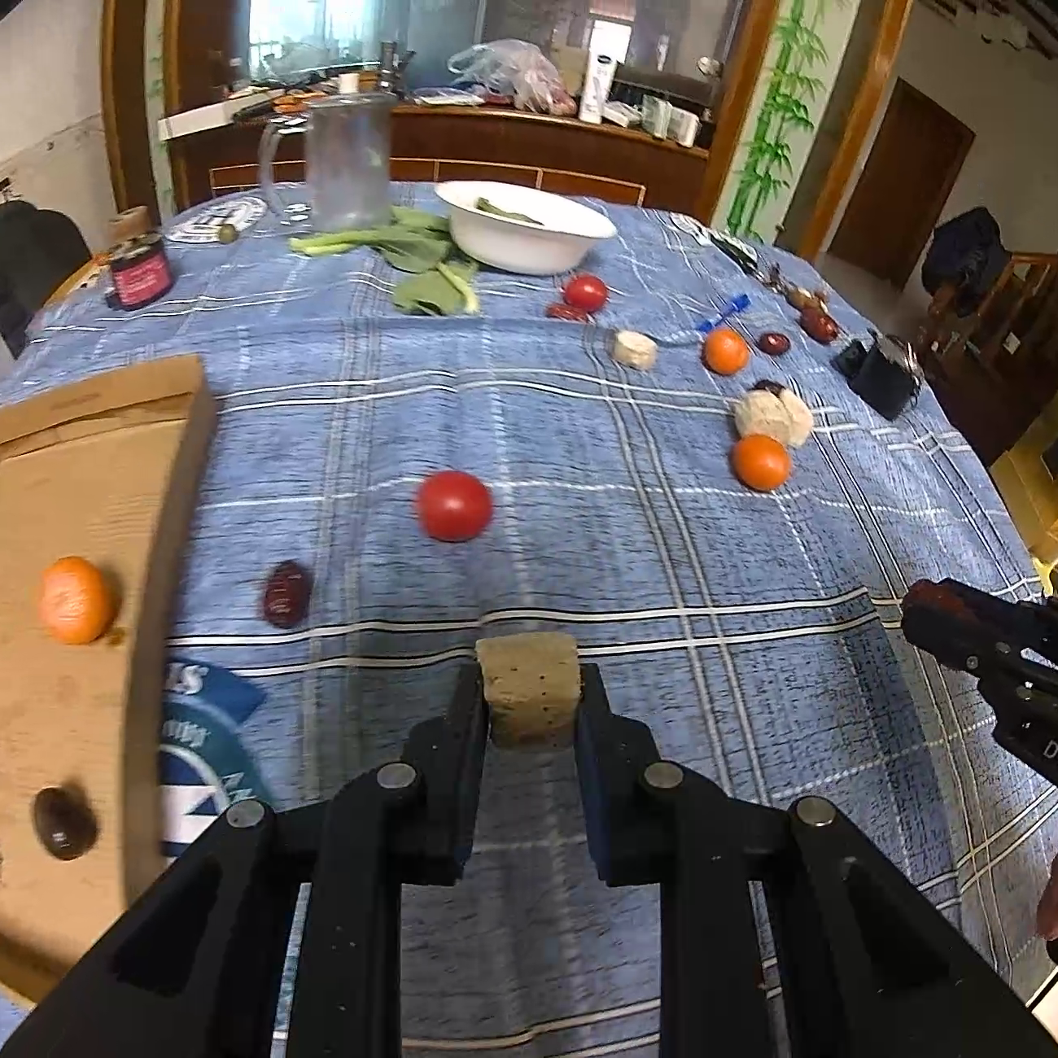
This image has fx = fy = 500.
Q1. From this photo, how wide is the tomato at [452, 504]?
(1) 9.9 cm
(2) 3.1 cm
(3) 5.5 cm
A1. 2

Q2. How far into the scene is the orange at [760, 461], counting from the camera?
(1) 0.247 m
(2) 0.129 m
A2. 1

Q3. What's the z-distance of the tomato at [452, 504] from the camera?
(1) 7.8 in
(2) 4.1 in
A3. 1

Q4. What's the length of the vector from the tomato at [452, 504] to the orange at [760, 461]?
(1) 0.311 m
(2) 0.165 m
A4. 2

